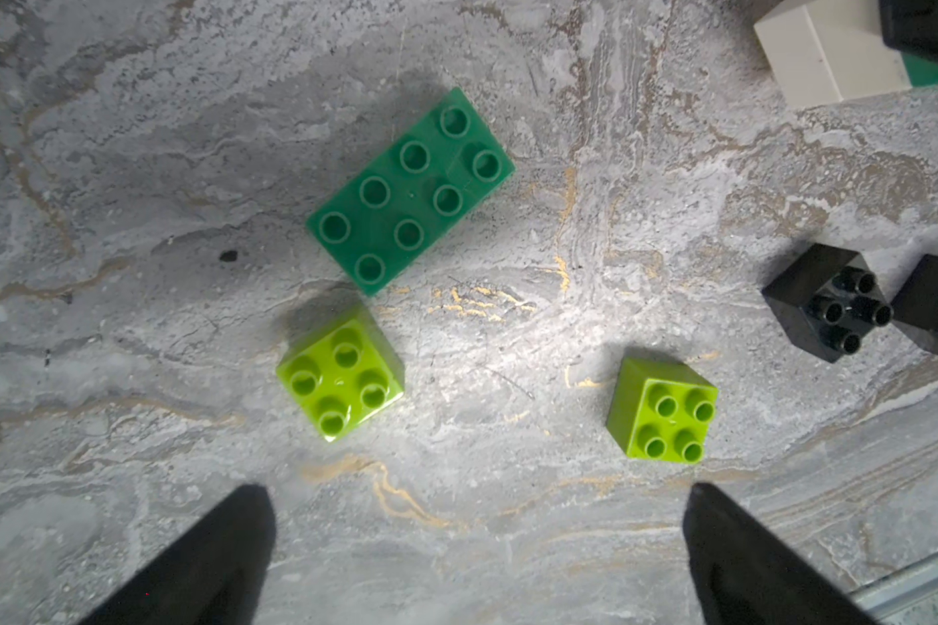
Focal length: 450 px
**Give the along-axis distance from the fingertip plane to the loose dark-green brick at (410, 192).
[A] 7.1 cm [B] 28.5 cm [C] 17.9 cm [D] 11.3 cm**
[A] 7.1 cm

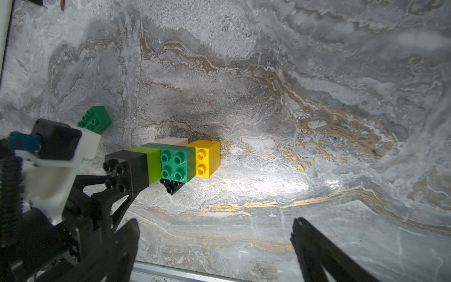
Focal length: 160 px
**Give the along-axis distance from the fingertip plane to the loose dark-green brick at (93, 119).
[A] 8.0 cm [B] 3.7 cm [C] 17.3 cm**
[C] 17.3 cm

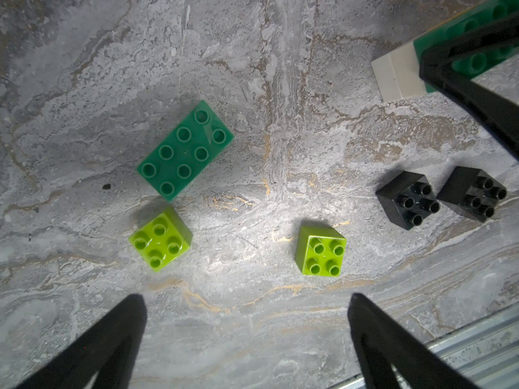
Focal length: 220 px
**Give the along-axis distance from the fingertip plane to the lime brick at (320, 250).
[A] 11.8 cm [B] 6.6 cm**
[B] 6.6 cm

